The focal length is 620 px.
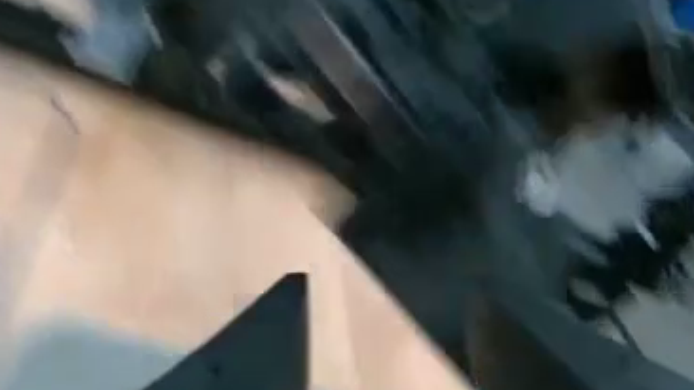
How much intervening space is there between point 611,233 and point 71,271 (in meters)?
0.631

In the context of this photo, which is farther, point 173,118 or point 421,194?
point 173,118

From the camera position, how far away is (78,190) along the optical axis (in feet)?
1.307

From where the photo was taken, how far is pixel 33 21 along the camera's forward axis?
490 mm

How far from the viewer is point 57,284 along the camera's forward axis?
13.21 inches

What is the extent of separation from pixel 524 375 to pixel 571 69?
0.413ft

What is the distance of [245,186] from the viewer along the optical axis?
19.44 inches

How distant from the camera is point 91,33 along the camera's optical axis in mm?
513

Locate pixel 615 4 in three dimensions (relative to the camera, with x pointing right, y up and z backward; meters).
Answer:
(0.077, 0.055, -0.176)

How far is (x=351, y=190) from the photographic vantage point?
166mm

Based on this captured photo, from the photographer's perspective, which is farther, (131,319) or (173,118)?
(173,118)

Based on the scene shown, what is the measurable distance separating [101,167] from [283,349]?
1.270ft

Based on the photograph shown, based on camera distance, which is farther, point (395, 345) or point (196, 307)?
point (395, 345)

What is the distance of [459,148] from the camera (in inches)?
6.11

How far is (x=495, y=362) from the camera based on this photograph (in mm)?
93

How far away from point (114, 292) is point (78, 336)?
11.8cm

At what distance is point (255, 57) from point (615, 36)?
10.3 centimetres

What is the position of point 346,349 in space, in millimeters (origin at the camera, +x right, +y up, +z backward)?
(-1, -102, -410)

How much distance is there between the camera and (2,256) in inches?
13.00

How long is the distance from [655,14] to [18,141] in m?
0.384

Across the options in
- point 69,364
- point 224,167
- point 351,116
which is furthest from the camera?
point 224,167

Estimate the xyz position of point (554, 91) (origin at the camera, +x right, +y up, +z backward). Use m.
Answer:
(0.063, 0.031, -0.188)

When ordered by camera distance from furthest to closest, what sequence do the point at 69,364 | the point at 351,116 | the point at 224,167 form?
the point at 224,167 > the point at 69,364 > the point at 351,116
